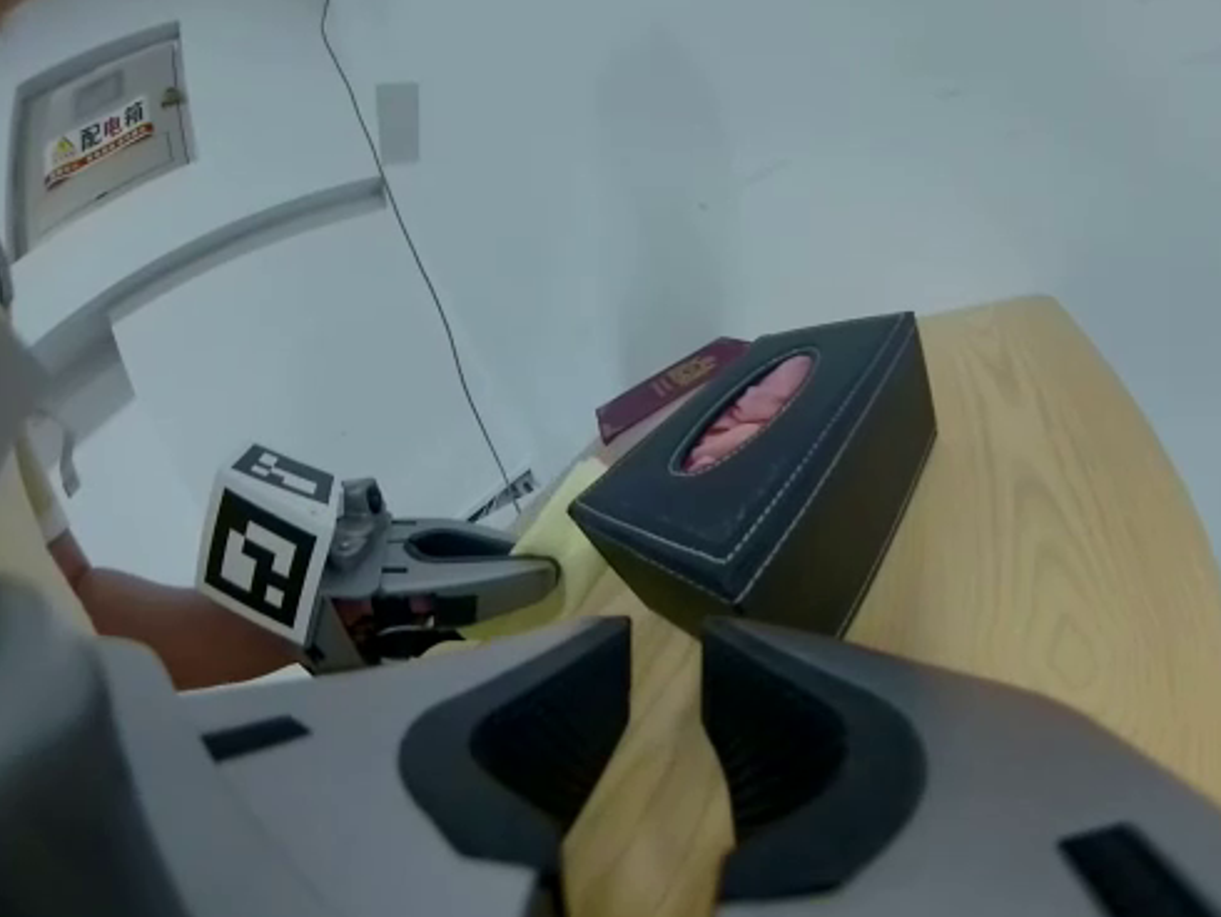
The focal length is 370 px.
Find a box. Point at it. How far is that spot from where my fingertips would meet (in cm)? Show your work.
Where the fingertips would meet: at (637, 611), depth ≈ 10.7 cm
Box: at (781, 536), depth ≈ 13.0 cm
Forward = object depth − fingertip depth = 13.0 − 10.7 = 2.3 cm
Right of the fingertips ≈ 5.0 cm
Down from the fingertips ≈ -1.6 cm
Straight-line distance = √(forward² + right² + down²) = √(2.3² + 5.0² + (-1.6)²) = 5.7 cm
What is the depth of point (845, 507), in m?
0.155
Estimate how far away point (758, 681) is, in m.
0.076
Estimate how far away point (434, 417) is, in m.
0.807
